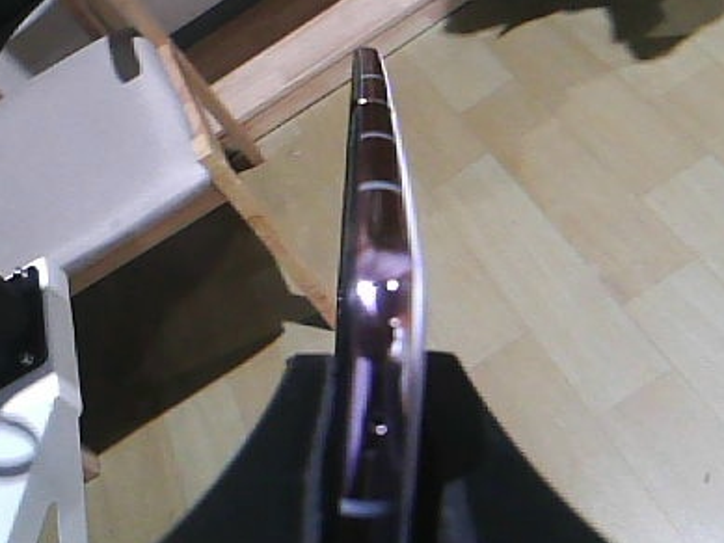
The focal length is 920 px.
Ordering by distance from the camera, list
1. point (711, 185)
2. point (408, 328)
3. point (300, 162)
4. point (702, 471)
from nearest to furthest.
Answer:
point (408, 328)
point (702, 471)
point (711, 185)
point (300, 162)

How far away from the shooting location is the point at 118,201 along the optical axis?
116.9 cm

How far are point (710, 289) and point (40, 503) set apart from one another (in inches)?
39.23

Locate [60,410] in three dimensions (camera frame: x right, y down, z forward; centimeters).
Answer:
(-17.6, 8.0, 54.7)

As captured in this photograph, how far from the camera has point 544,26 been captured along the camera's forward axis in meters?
1.652

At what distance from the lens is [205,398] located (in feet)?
4.935

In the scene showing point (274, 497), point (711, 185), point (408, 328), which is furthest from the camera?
point (711, 185)

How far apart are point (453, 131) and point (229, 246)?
456 millimetres

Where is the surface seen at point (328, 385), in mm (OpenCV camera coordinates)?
(-4, 13, 104)

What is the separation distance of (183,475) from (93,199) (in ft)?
1.592

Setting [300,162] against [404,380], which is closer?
[404,380]

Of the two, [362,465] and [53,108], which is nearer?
[362,465]

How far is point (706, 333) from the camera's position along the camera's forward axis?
4.030ft

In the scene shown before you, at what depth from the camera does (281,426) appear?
0.313 ft

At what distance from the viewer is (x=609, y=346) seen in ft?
4.172

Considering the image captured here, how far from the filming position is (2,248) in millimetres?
1206

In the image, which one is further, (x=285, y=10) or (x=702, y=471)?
(x=285, y=10)

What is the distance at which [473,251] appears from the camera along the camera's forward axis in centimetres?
144.3

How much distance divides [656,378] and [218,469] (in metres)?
0.657

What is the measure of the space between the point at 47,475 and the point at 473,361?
88.3 centimetres

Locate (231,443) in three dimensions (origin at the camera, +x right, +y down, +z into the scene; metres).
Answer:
(-0.201, 0.264, 1.440)

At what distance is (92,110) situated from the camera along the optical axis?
1302 mm

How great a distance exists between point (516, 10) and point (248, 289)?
0.730m
